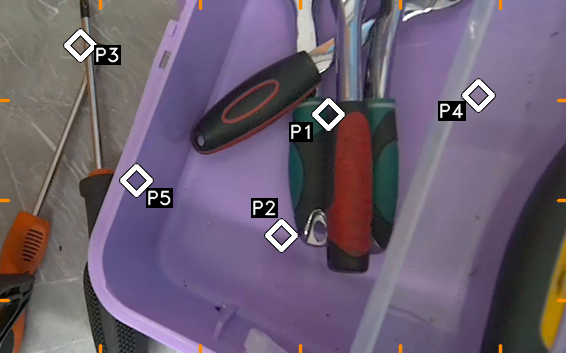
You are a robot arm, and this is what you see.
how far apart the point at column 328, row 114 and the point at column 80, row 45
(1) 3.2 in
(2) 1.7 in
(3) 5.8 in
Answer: 3
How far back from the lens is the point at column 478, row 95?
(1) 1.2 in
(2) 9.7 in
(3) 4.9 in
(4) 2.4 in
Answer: 2
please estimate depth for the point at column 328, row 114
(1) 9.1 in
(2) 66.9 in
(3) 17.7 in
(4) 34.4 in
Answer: 1
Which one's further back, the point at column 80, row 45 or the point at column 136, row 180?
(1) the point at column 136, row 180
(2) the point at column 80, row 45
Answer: 2
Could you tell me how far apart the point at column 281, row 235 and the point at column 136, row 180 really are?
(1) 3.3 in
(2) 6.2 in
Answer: 1
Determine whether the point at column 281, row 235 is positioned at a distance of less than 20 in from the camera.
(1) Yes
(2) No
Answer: 1
